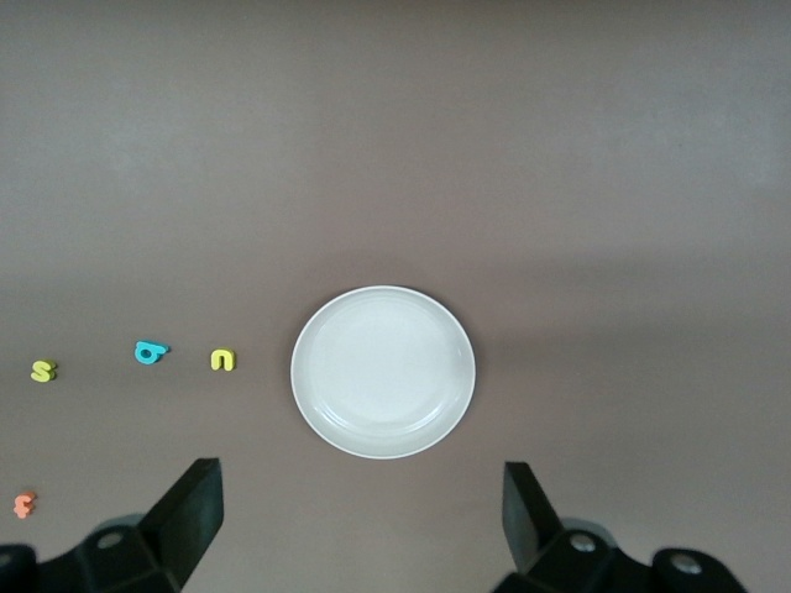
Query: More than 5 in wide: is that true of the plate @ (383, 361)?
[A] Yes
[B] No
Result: [A]
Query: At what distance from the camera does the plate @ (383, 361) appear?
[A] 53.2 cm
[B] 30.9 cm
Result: [A]
